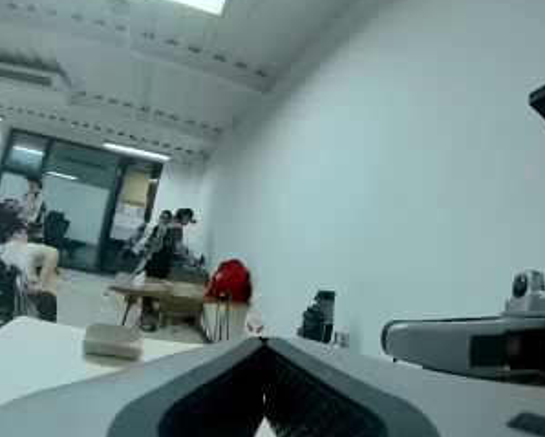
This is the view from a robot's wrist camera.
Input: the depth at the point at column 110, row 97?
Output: Its depth is about 12.3 ft.
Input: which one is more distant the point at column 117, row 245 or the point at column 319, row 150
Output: The point at column 117, row 245 is the farther one.
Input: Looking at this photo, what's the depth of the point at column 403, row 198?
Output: About 3.6 ft.
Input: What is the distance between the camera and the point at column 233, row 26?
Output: Somewhere near 7.0 ft.
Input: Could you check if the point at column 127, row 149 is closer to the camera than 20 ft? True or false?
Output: true
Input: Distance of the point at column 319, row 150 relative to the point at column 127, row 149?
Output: It comes to 12.8 ft.
